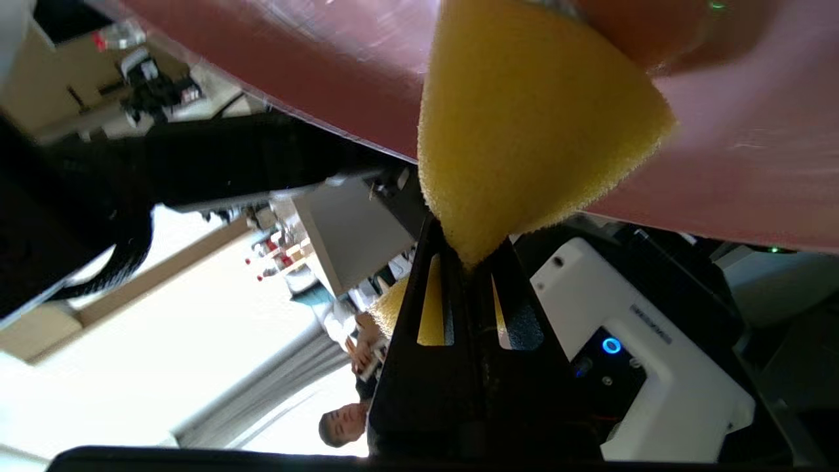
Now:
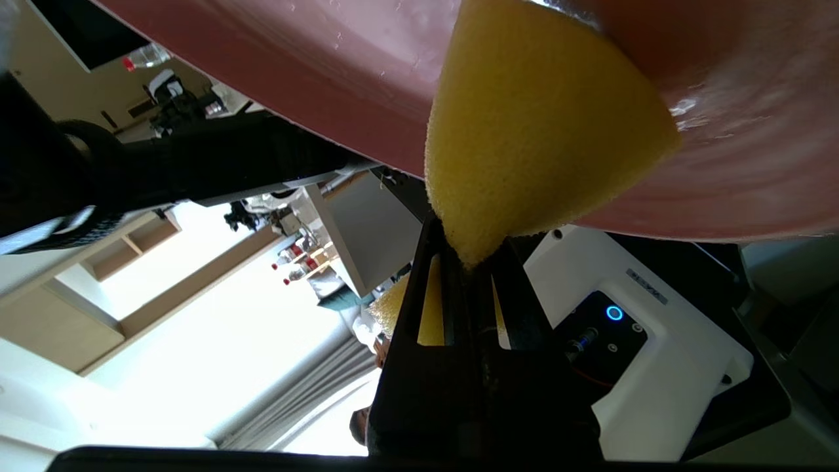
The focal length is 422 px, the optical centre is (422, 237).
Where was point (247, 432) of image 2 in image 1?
[209, 426]
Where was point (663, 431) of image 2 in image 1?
out of view
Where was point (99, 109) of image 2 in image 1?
[66, 85]
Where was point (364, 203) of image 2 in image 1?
[345, 201]
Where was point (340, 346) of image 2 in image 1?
[310, 341]
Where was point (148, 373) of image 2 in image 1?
[106, 364]
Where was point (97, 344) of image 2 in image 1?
[52, 333]
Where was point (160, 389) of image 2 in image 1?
[119, 381]
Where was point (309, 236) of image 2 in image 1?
[286, 232]
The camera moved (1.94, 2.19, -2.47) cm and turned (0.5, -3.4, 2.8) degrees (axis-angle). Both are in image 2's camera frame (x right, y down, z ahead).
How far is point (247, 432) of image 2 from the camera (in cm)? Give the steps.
In image 1: (209, 426)
Lens distortion: small
Without the rotation = (209, 426) rotated by (-0.5, 3.4, -2.8) degrees = (248, 435)
Parallax in y = 435 - 432 = 3 px, too small to triangulate
Estimated depth: about 435.5 cm
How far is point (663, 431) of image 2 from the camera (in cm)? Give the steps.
In image 1: out of view, so can't triangulate
Estimated depth: about 25.5 cm
